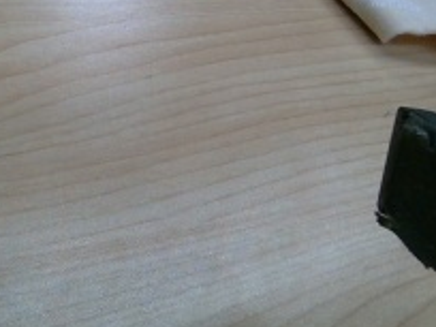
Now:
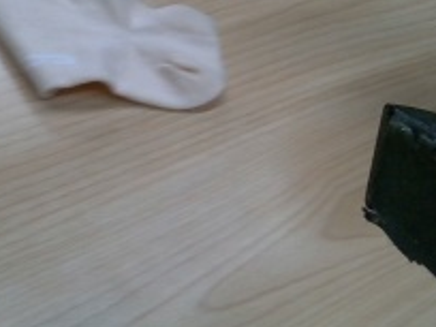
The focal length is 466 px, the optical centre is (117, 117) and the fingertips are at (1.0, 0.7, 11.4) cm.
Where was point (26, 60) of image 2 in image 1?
out of view
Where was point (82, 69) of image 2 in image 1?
[433, 19]
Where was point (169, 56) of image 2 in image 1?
out of view
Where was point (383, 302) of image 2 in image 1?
out of view
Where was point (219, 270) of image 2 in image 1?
out of view
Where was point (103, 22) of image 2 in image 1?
out of view
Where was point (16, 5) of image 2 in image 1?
out of view
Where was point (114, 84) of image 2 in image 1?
out of view
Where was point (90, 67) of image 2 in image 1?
out of view
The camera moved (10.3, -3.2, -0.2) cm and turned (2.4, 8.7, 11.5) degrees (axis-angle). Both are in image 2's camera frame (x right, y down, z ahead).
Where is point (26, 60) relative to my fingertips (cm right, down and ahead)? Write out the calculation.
Match in image 1: out of view, so can't triangulate
Depth by eye ≈ 20.9 cm
Right of the camera = (x - centre x) · depth / focal length = (26 - 117) · 20.9 / 466 = -4.1 cm
Down from the camera = (y - centre y) · depth / focal length = (60 - 117) · 20.9 / 466 = -2.6 cm
From the fingertips = (right, down, depth) - fingertips = (-4.1, -2.6, 20.9) - (1.0, 0.7, 11.4) = (-5.1, -3.3, 9.5) cm
Would the fingertips close on that exact spot? no
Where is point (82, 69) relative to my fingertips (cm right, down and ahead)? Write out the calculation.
Match in image 1: (433, 19)
Lens distortion: small
Corrected for the turn = (433, 19) rotated by (-2.4, -8.7, -11.5) degrees = (316, -3)
Disparity in x = 316 - 82 = 234 px
Pixels from centre = 316 - 117 = 199 px
Depth = (focal length · move right - pixels from centre · move ahead) / disparity = (466 · 10.3 - 199 · (-0.2)) / 234 = (4799.8 - (-39.8)) / 234 = 4839.6 / 234 = 20.7 cm
Right of the camera = (x - centre x) · depth / focal length = (82 - 117) · 20.7 / 466 = -1.6 cm
Down from the camera = (y - centre y) · depth / focal length = (69 - 117) · 20.7 / 466 = -2.1 cm
From the fingertips = (right, down, depth) - fingertips = (-1.6, -2.1, 20.7) - (1.0, 0.7, 11.4) = (-2.6, -2.8, 9.3) cm
Would the fingertips close on that exact spot? no
